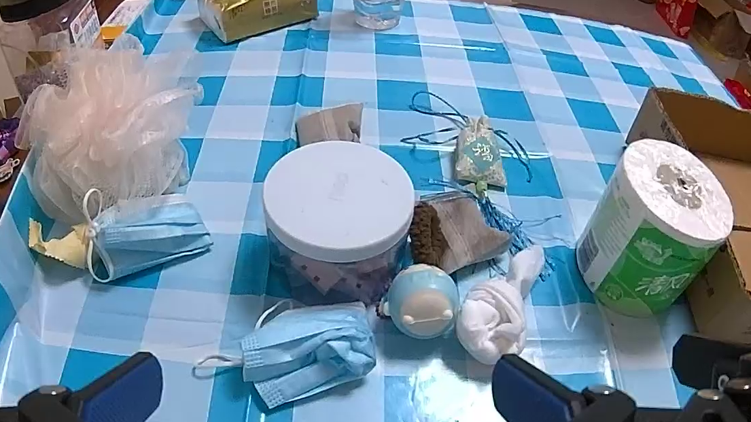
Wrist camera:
1. With left and right reversed by mistake, which of the blue round toy or the tissue pack would be picked as 'the one on the right'?
the tissue pack
2. Turn the photo upside down with a half-turn. Is the blue face mask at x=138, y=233 then to the left or right of the blue round toy?
right
3. Splitting the picture with one vertical line so the blue face mask and the white-lidded jar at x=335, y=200 land on different sides, which side gets the white-lidded jar: left or right?
right
4. Cropping in from just one edge, from which edge, top or bottom, would the blue round toy survive longer than the tissue pack?
top
5. A list sorted from nearest to farthest from the camera puts the white-lidded jar before the tissue pack. Is that order correct or wrong?
correct
6. Would the tissue pack be cut away before the middle if you cropped the photo bit by bit from its left side?
yes
